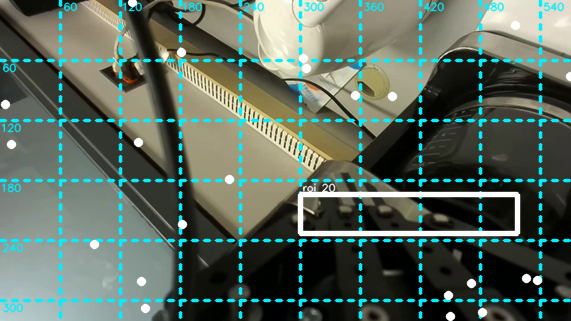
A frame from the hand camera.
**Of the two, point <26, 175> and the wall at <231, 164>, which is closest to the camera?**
The closer one is the wall at <231, 164>.

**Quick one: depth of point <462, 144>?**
Approximately 25 centimetres.

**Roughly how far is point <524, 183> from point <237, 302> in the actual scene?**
approx 21 centimetres

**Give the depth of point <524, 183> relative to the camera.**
Roughly 21 centimetres from the viewpoint.

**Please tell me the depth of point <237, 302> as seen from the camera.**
Around 8 centimetres.

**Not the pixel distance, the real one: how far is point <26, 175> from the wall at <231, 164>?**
That's roughly 52 centimetres.

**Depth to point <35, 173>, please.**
Looks like 77 centimetres.

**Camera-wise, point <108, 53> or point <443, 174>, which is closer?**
point <443, 174>

